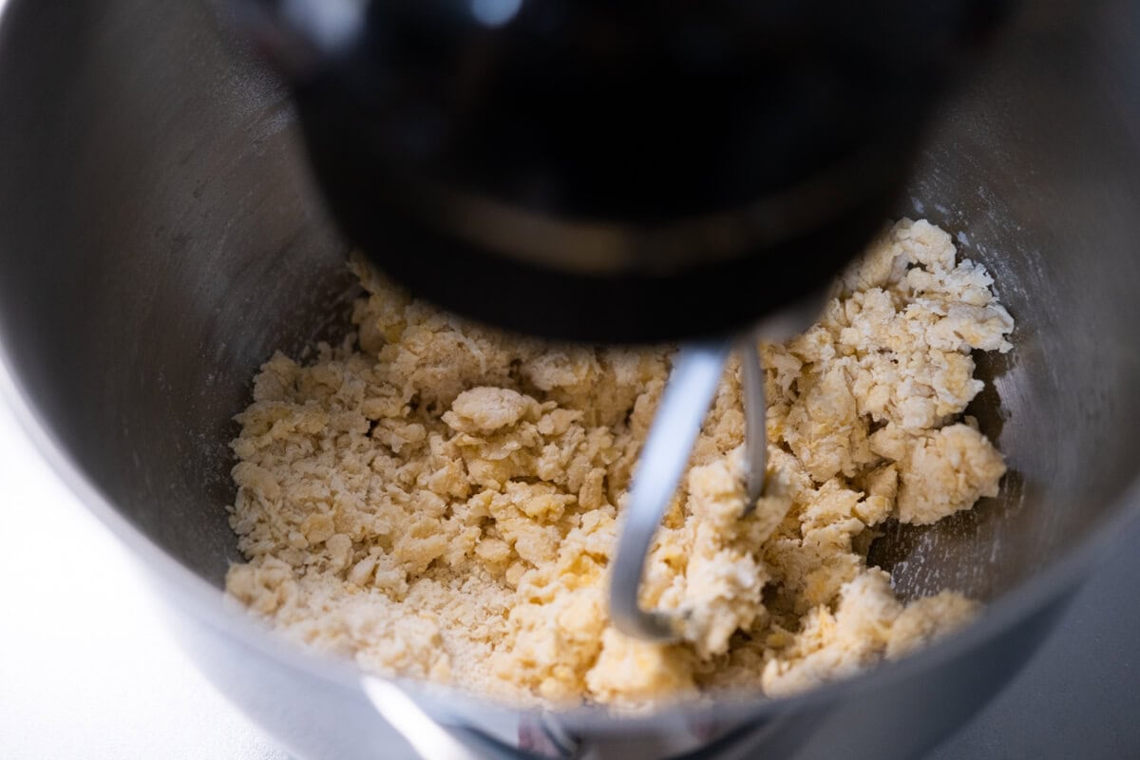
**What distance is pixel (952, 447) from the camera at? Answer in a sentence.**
The depth of pixel (952, 447) is 35.2 cm.

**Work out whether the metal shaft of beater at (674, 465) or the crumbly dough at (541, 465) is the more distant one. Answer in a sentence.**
Of the metal shaft of beater at (674, 465) and the crumbly dough at (541, 465), the one farther from the camera is the crumbly dough.

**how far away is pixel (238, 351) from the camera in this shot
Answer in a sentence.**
The camera sees pixel (238, 351) at a depth of 38.3 cm.

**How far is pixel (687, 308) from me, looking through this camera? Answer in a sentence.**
Pixel (687, 308) has a depth from the camera of 23.5 cm.

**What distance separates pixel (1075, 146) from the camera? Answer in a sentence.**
Measured from the camera, pixel (1075, 146) is 34.8 cm away.

